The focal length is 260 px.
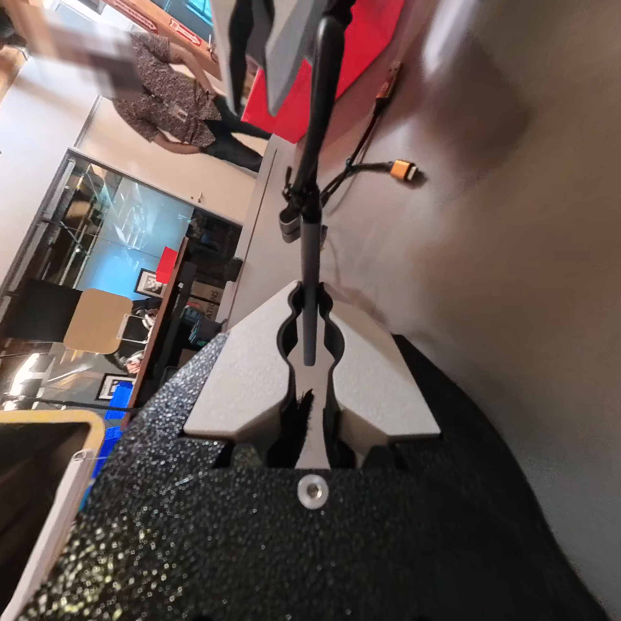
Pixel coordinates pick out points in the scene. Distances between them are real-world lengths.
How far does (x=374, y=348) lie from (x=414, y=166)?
0.147 m

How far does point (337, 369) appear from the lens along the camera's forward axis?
80mm

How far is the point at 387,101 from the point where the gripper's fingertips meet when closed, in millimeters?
208

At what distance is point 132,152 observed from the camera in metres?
3.578

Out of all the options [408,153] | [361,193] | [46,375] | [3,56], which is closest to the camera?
[408,153]

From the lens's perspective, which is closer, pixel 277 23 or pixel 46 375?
pixel 277 23

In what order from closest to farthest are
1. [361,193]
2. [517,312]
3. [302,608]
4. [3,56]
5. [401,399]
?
1. [302,608]
2. [401,399]
3. [517,312]
4. [361,193]
5. [3,56]

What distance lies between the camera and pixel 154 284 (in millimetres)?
2497

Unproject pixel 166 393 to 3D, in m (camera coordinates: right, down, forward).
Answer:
(-0.040, 0.023, 0.073)

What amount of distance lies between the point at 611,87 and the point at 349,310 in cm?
12.9

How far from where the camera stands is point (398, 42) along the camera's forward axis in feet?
0.847

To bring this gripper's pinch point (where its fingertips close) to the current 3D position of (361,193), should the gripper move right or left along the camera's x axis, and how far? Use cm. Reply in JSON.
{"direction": "right", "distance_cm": 4.6}

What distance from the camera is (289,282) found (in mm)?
326

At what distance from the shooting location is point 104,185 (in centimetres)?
341.6

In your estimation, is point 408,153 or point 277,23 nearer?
point 277,23

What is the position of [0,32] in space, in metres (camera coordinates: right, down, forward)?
(-3.270, -2.935, 2.748)

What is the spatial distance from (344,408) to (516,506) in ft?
0.126

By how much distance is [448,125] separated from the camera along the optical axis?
6.54 inches

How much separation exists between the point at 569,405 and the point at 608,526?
0.031 meters

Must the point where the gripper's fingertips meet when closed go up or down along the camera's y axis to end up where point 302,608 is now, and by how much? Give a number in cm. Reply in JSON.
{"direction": "down", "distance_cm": 5.8}

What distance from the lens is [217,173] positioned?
4144 millimetres

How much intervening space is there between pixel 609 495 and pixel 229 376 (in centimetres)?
11.1

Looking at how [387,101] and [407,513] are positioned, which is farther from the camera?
[387,101]

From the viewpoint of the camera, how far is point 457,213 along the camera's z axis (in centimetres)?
14.1

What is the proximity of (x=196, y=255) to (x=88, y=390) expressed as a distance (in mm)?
2184

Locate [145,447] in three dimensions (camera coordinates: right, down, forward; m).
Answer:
(-0.038, 0.032, 0.060)

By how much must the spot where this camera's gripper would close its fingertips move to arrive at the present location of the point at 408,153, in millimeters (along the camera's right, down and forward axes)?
(72, -102, 42)
